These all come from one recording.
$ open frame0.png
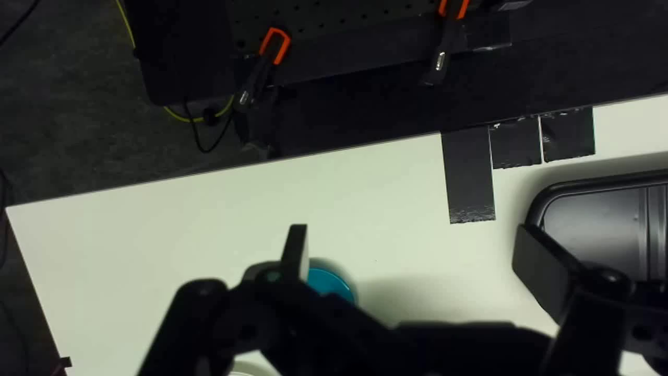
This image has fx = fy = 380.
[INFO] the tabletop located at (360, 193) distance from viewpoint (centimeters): 45.4
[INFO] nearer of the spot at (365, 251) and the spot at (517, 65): spot at (365, 251)
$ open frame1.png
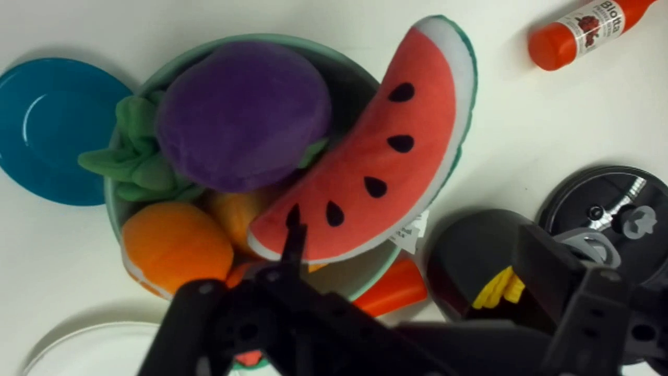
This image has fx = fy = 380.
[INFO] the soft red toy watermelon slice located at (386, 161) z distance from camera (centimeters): 15.7
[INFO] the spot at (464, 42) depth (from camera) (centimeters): 14.8
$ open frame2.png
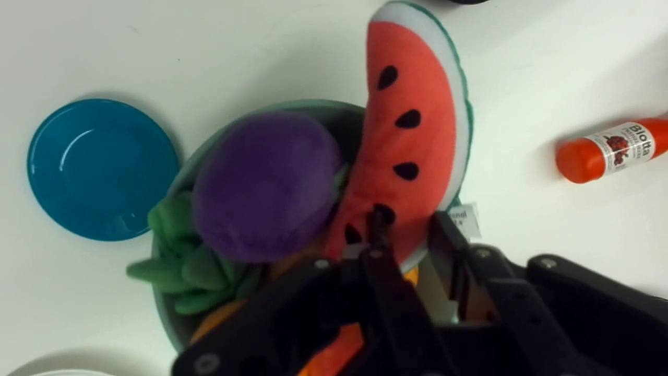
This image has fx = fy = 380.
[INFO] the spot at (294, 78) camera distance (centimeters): 27.6
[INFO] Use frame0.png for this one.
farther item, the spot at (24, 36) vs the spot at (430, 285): spot at (24, 36)
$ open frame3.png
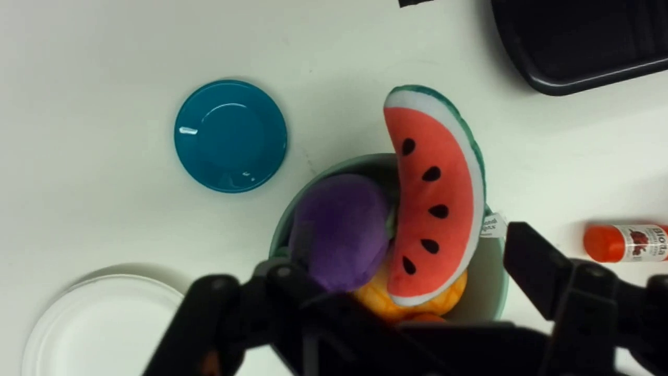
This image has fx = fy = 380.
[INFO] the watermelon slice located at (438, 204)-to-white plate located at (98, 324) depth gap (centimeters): 13.9
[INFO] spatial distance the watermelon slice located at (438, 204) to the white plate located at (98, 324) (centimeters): 32.7
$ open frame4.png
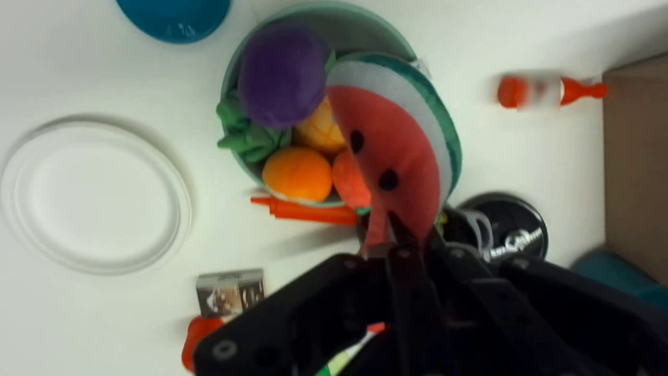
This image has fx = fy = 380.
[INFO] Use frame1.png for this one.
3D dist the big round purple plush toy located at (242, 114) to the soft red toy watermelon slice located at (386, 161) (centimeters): 6.1
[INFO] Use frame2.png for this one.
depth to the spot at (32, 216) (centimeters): 27.2
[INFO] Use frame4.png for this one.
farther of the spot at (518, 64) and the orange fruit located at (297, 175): spot at (518, 64)
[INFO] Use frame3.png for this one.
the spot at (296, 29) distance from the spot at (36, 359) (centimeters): 37.9
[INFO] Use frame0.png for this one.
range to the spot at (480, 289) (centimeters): 45.9
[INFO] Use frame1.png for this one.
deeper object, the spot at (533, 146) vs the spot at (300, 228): spot at (533, 146)
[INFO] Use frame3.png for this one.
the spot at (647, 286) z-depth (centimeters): 11.2
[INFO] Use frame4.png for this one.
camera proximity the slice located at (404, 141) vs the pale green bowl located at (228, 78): slice
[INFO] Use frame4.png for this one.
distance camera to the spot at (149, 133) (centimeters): 38.2
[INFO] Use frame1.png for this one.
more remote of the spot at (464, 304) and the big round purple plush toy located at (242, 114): spot at (464, 304)
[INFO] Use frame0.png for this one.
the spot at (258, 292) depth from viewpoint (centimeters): 11.0
